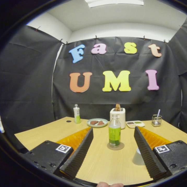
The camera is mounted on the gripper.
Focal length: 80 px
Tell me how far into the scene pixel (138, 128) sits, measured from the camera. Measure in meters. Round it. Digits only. 0.12
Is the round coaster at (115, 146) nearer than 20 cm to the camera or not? nope
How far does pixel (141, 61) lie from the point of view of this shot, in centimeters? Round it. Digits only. 84
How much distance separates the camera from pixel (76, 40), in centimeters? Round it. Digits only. 115
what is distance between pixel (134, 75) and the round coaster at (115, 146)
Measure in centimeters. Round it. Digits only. 86
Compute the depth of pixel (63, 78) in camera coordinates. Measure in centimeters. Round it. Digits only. 110
